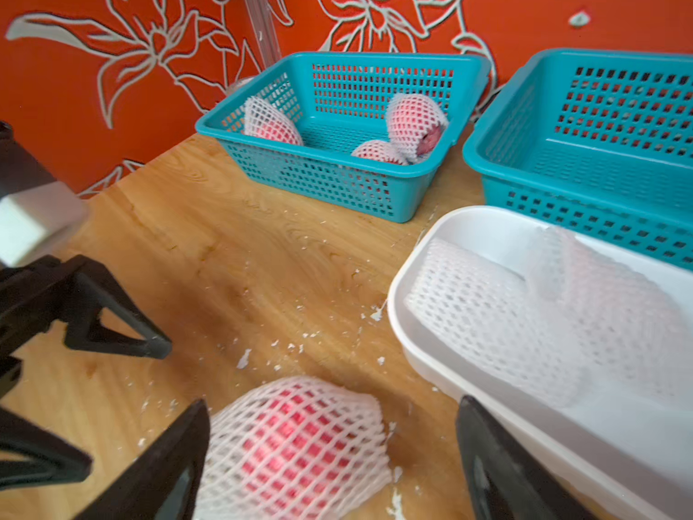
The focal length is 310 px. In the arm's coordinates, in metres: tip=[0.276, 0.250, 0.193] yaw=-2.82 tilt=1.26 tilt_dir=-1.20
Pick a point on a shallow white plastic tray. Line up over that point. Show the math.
Shallow white plastic tray: pixel (661, 461)
Spot straight below the gripper: (373, 494)
Offset right in the picture ≈ 0.192 m
Offset up in the picture ≈ 0.019 m
Picture right, in the arm's axes = (cos(yaw), sin(yaw)) = (cos(-2.82), sin(-2.82)) = (-0.949, -0.316)
Picture up, in the arm's axes = (-sin(yaw), cos(yaw)) = (0.316, -0.949)
Move = offset right × picture right + offset up × picture up = 0.192 × (-0.949, -0.316) + 0.019 × (0.316, -0.949) = (-0.176, -0.079) m
Goal = tip + move = (0.276, 0.250) + (-0.176, -0.079) = (0.100, 0.171) m
Length of the move = √((-0.176)² + (-0.079)²) = 0.193 m
Already lined up (within 0.02 m)? 0.193 ≥ 0.02, so no
